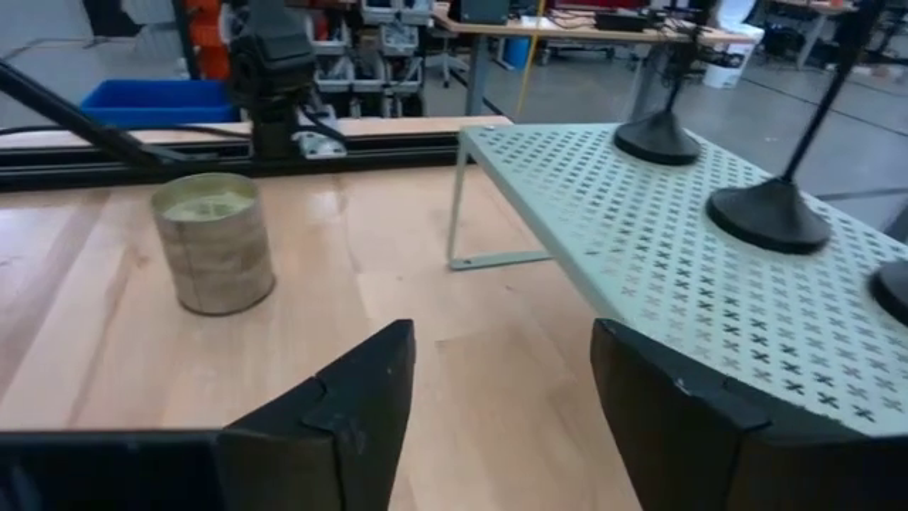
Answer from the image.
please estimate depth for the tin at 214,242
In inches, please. about 12.9 in
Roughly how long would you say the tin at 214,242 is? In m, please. about 0.114 m
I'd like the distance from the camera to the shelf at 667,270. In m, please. about 0.231 m
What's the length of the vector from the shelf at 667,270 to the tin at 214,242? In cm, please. about 29.6 cm
